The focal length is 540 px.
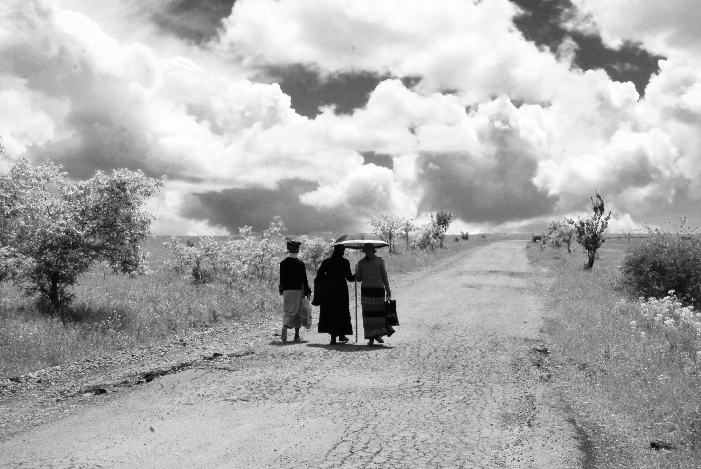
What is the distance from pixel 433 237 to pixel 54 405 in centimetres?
5192

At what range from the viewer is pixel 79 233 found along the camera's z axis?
39.2ft

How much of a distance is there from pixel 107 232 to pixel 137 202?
38.3 inches

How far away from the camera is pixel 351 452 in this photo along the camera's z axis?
5199mm

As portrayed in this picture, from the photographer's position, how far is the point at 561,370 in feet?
30.0

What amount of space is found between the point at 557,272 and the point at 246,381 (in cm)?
2513

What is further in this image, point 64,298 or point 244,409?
point 64,298

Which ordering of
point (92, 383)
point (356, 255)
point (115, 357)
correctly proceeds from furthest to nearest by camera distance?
point (356, 255) > point (115, 357) > point (92, 383)

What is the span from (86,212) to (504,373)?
9.76 m

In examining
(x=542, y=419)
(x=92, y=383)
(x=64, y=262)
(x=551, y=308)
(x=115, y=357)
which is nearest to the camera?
(x=542, y=419)

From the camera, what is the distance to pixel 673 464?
17.3ft

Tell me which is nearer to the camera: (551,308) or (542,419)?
(542,419)

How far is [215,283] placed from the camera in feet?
63.3

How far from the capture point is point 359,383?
7.77 metres

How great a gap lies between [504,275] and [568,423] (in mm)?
21381

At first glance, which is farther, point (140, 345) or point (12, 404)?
point (140, 345)

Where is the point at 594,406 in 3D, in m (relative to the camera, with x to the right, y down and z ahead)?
(3.24, 2.28, 7.11)

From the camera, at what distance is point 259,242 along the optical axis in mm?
22188

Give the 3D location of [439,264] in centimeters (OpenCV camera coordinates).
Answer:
(584, 196, 3522)

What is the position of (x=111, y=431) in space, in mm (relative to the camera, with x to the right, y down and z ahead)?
(-2600, 2144, 5836)

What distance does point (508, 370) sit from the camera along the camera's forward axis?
29.1ft

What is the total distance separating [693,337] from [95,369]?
11.9 m

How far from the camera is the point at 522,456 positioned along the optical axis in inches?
208
